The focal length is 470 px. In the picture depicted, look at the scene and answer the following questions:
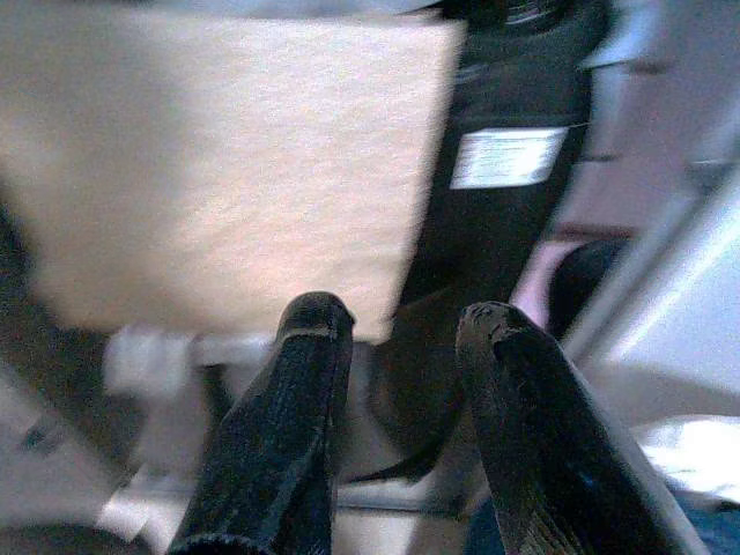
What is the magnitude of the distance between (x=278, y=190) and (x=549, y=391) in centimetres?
26.8

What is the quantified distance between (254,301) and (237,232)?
70 millimetres

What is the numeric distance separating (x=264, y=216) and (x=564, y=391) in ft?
0.926

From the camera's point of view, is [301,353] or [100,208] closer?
[301,353]

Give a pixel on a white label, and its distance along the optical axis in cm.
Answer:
[505,157], 31.0 cm

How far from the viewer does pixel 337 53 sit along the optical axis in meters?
0.259

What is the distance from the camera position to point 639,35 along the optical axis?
11.03 inches

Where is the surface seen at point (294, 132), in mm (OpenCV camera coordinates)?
(-46, -84, 283)

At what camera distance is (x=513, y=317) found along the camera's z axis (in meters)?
0.086

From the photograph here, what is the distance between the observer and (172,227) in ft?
1.083

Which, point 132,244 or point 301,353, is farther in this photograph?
point 132,244

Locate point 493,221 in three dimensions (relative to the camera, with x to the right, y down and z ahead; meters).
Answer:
(0.091, -0.037, 0.347)

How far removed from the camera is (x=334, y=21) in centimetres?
25.5

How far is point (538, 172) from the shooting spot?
32.1 centimetres

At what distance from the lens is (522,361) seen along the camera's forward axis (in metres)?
0.071

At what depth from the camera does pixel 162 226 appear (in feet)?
1.081

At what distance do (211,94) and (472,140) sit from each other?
0.160 m

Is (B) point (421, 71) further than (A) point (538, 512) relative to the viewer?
Yes
